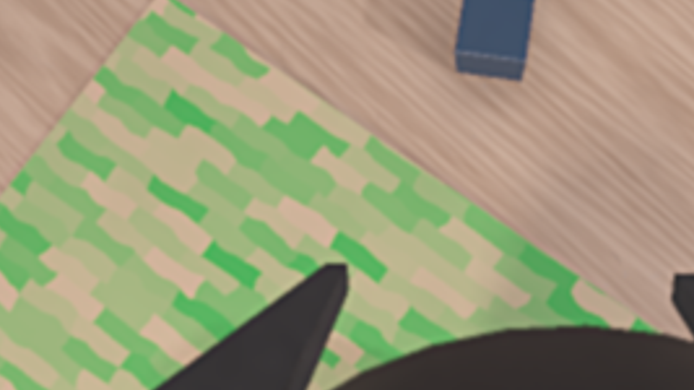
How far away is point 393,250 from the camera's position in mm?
293

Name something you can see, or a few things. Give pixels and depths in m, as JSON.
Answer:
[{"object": "cube", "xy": [495, 32], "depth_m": 0.265}]

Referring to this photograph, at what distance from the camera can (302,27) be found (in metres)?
0.316

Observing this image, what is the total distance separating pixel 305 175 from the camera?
12.03 inches

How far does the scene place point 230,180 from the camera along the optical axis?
1.026 ft

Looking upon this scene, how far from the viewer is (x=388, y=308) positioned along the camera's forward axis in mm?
291
